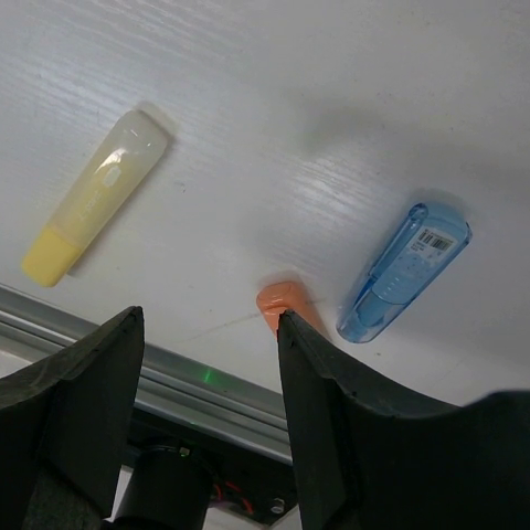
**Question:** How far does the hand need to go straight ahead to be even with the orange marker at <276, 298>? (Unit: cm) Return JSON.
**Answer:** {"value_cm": 4.6}

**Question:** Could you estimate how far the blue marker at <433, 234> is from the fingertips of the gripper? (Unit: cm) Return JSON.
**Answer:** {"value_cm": 10.1}

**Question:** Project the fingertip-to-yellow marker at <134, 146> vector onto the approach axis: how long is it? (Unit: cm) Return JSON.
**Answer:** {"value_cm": 8.0}

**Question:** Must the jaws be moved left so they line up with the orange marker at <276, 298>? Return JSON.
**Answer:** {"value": false}

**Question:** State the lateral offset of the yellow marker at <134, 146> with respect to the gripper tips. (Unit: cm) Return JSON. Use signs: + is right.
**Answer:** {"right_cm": -3.5}

